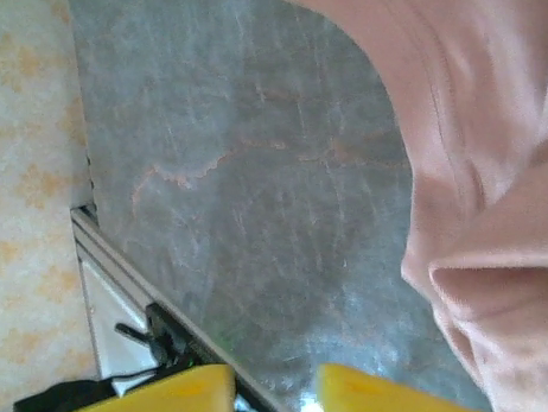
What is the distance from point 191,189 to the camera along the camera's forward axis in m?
0.332

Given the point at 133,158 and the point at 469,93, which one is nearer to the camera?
the point at 469,93

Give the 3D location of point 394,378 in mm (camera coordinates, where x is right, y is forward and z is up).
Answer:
(59, 227, -85)

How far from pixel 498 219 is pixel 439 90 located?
5.8 cm

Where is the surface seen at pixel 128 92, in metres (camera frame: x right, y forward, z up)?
(-0.116, 0.368, 0.091)

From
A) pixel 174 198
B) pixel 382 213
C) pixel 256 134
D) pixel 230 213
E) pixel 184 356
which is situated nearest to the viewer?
pixel 382 213

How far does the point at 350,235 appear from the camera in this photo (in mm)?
225

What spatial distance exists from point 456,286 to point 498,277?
0.041 ft

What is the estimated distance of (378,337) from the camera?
0.750 ft

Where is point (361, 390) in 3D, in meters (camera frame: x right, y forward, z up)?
(0.015, 0.078, -0.031)

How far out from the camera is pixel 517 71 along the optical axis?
0.148m

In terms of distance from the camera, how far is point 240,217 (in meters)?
0.294

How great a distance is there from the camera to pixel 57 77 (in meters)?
0.522

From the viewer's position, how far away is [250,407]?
34.1cm

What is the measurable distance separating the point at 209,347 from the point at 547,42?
12.68 inches

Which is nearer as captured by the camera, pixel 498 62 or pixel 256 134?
pixel 498 62

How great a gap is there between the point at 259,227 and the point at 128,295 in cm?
27.3

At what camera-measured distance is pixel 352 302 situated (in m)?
0.236

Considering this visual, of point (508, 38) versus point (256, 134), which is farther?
point (256, 134)

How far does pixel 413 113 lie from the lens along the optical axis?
0.181 meters

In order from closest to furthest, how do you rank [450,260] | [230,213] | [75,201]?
1. [450,260]
2. [230,213]
3. [75,201]

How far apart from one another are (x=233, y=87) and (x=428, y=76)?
0.124 m

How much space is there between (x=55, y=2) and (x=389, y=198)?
0.460 meters
